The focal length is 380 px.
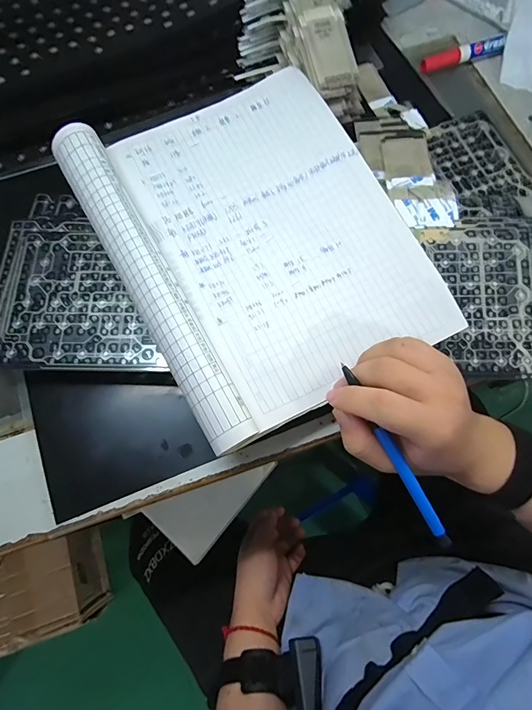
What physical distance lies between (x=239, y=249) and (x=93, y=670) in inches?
45.59

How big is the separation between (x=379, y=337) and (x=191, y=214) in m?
0.188

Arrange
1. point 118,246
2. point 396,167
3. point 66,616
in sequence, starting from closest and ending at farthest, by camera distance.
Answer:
point 118,246
point 396,167
point 66,616

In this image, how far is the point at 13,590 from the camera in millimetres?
867

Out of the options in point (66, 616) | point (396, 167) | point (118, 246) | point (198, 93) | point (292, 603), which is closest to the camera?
point (118, 246)

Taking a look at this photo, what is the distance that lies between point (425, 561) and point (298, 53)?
22.19 inches

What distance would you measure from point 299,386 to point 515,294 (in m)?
0.193

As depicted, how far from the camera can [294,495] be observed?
84.2 cm

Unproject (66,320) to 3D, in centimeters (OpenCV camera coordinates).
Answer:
(-16.4, -2.8, 31.6)

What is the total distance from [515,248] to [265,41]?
12.64 inches

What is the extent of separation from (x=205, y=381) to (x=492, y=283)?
9.61 inches

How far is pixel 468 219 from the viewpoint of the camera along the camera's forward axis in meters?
0.336

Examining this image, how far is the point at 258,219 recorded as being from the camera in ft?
1.078

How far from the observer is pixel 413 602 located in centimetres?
39.8

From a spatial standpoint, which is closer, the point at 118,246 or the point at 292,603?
the point at 118,246

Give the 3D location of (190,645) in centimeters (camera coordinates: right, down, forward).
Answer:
(-10.3, 39.4, 52.2)

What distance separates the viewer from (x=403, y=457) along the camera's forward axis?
10.20 inches

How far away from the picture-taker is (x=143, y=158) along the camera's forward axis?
34.5cm

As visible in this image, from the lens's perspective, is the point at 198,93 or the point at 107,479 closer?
the point at 107,479

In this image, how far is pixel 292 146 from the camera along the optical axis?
348 mm

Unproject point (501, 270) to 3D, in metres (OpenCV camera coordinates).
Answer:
(0.192, -0.069, 0.314)

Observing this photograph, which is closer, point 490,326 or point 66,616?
point 490,326

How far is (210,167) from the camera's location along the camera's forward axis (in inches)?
13.57
